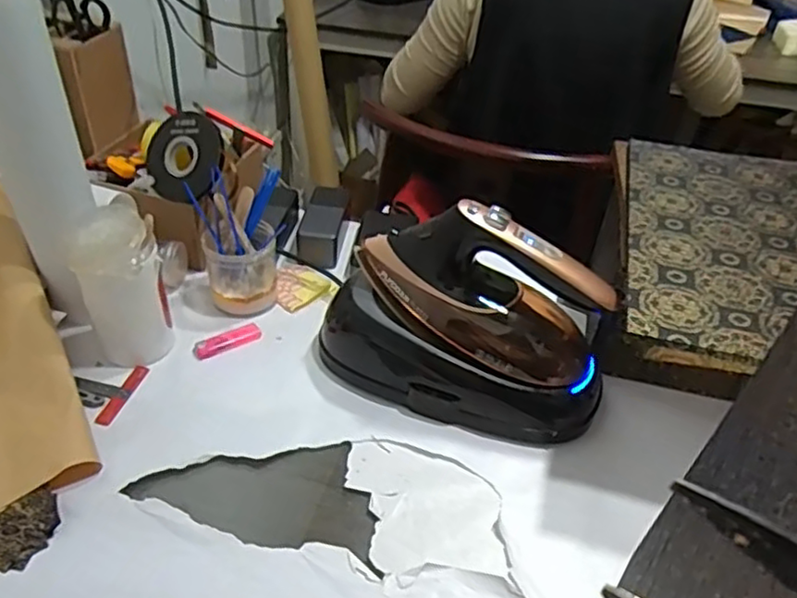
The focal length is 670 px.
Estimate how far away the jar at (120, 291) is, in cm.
72.8
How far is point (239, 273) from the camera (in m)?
0.774
